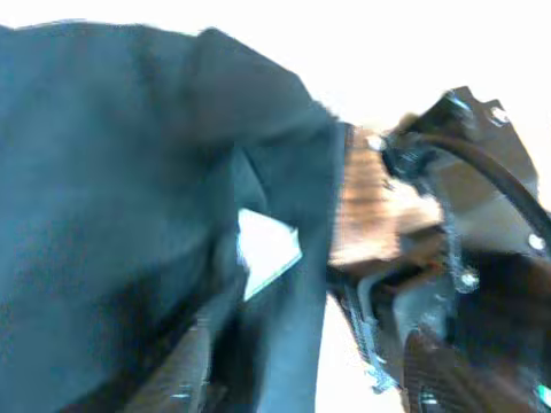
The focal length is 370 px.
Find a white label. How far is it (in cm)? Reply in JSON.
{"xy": [270, 252], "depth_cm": 23.5}
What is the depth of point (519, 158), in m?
0.15
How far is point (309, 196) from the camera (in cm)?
24.1
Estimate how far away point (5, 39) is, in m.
0.17
